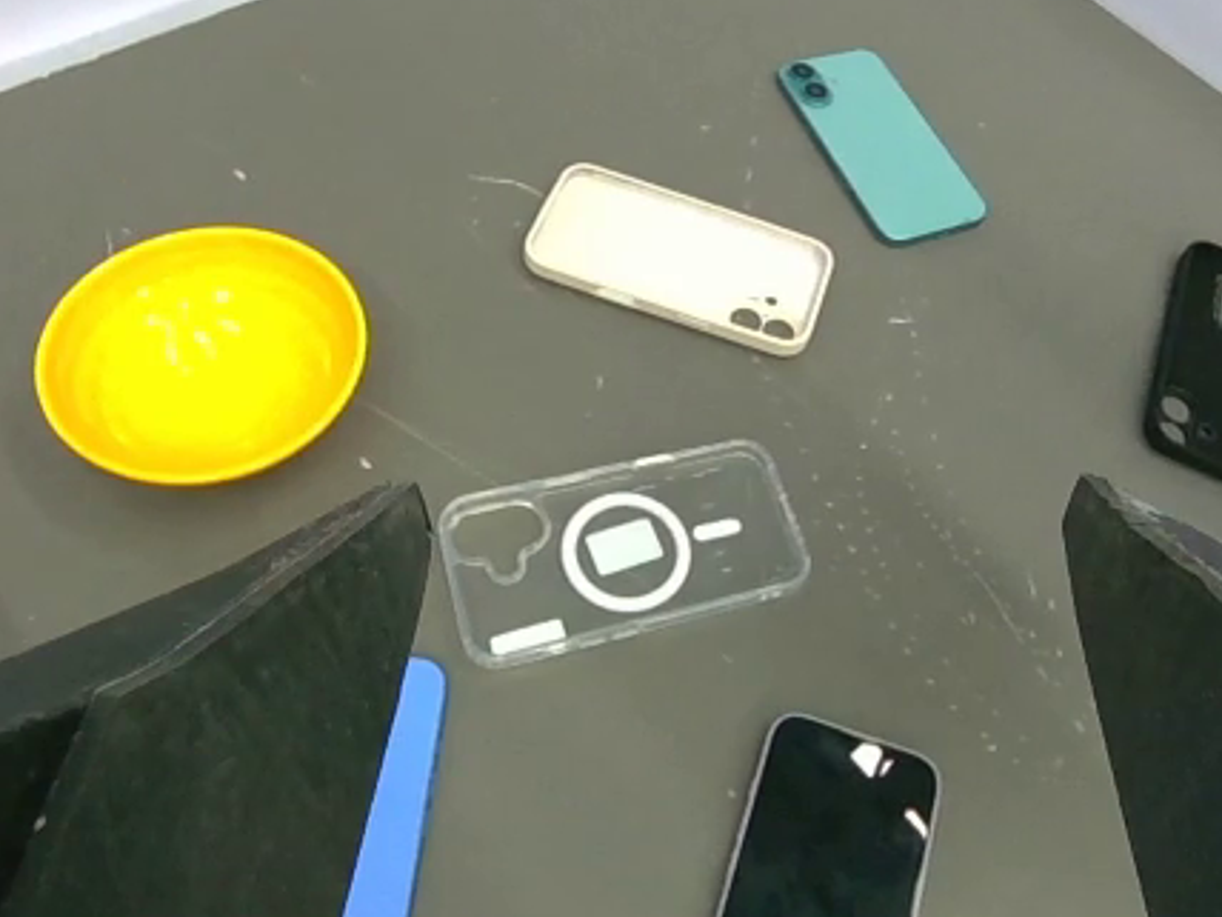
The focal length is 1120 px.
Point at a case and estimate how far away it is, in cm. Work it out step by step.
Position in the image: (609, 552)
Opposite edges: (452, 589), (788, 509)
Size in pixels = sqrt((788 - 452)^2 + (589 - 509)^2) = 345 px
Physical size: about 15.2 cm
Depth = focal length * physical size / size in pixels = 1120 * 15.2 / 345 = 49.3 cm
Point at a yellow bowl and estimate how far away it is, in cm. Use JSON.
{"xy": [201, 352], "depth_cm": 48.5}
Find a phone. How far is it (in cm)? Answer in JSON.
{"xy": [817, 915], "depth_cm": 41.0}
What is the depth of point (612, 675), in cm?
45.6
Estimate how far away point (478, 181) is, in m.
0.598
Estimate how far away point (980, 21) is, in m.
0.748
